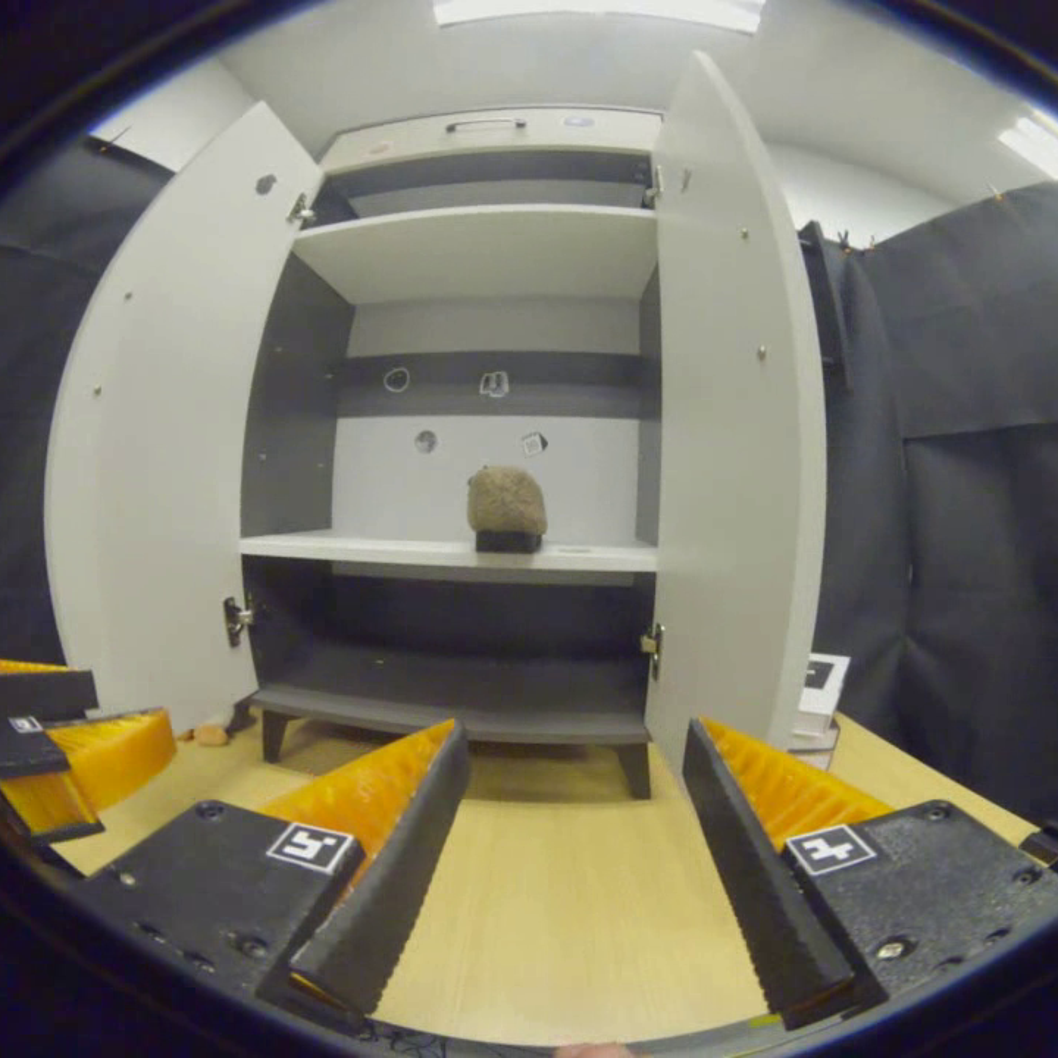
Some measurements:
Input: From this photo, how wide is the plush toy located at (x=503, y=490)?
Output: about 0.069 m
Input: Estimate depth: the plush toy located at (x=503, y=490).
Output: about 0.408 m
